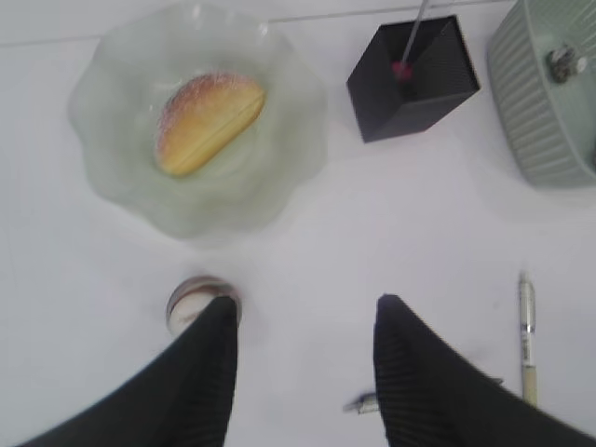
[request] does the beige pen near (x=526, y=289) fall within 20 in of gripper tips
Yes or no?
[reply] Yes.
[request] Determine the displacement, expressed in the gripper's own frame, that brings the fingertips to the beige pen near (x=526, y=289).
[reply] 8.9 in to the right, then 6.7 in down, then 12.0 in forward.
